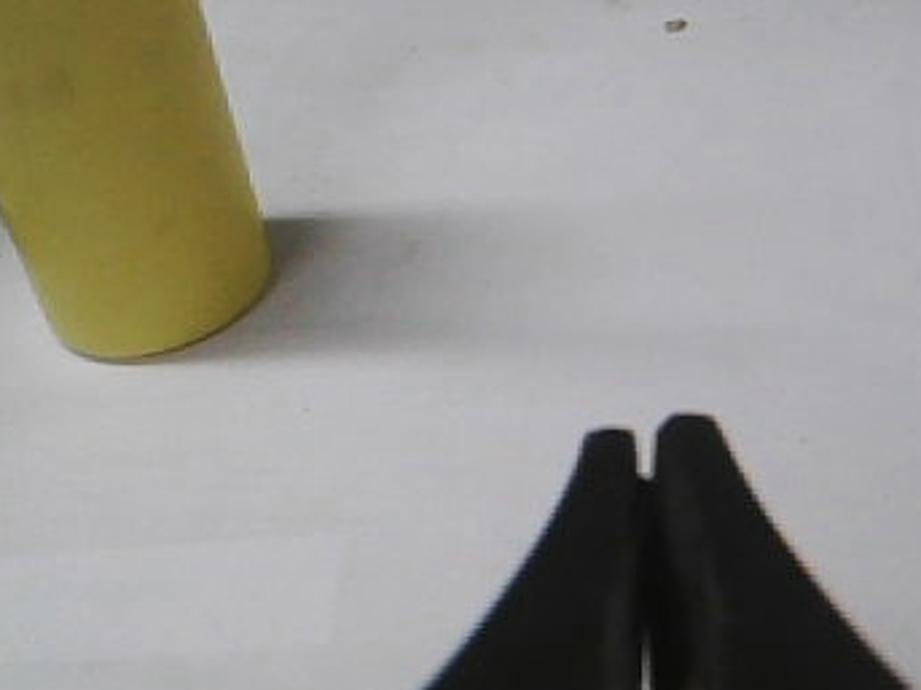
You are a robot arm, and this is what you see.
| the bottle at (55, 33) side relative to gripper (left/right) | left |
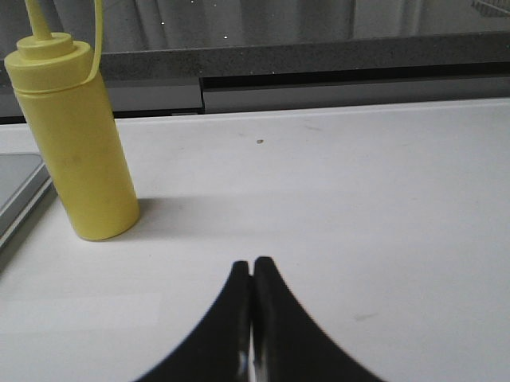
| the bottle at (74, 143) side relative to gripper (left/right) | left |
